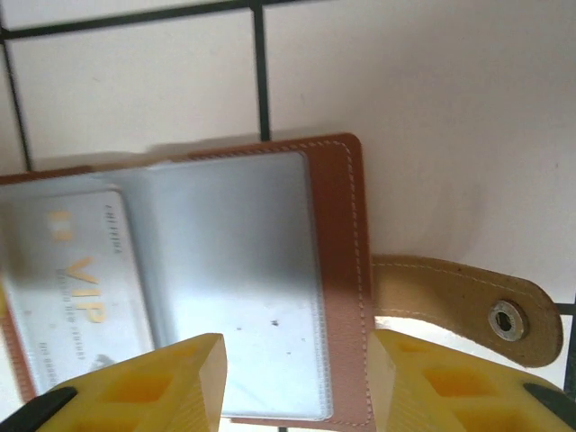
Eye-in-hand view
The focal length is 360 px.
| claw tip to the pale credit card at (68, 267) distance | 3.8 in. |
